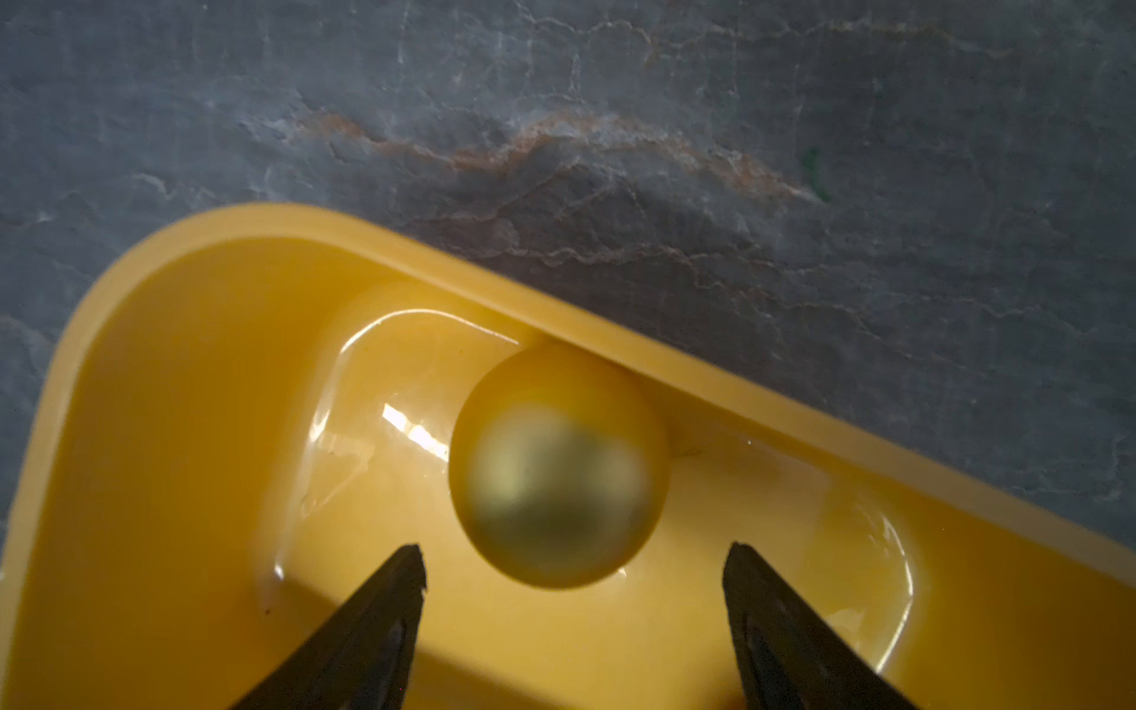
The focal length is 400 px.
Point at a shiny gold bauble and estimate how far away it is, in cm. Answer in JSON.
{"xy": [558, 447], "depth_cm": 8.8}
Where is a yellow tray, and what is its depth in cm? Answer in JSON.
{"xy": [274, 356], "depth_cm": 11.6}
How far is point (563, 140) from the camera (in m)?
0.130
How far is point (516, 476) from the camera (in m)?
0.088
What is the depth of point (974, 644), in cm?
12.3
